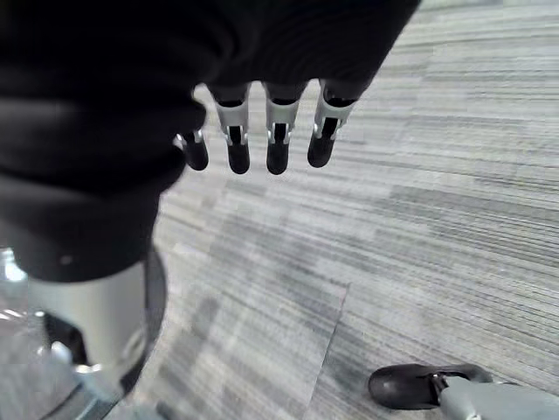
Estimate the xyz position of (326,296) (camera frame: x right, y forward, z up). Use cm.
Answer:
(11.1, 57.2, -14.7)

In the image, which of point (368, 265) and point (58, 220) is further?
point (368, 265)

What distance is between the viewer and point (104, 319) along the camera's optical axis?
102 millimetres

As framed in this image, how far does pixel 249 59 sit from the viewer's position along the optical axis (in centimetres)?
7.6

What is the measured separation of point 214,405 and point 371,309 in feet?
1.310

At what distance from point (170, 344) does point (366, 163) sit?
2.183 ft

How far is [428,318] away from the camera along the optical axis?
0.490 metres

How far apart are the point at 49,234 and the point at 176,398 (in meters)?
0.724

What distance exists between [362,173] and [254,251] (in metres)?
0.319

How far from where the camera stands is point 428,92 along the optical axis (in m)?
0.640

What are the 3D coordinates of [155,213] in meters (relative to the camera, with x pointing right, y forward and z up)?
(-0.038, 0.088, 0.004)

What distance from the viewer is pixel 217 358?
63.0 cm

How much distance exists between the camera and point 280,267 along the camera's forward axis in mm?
638

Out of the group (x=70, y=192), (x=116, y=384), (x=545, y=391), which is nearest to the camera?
(x=70, y=192)

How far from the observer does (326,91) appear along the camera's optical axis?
4.52 inches

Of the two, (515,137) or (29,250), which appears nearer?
(29,250)

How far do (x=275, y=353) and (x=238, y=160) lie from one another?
1.551ft

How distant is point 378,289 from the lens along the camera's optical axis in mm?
537

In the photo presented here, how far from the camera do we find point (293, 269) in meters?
0.623

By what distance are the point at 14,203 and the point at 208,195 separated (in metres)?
0.802

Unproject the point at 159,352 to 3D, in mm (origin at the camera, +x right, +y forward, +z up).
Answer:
(-299, 719, -331)

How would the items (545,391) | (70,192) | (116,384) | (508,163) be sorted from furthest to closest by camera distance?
1. (508,163)
2. (545,391)
3. (116,384)
4. (70,192)

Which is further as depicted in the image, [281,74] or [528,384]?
[528,384]
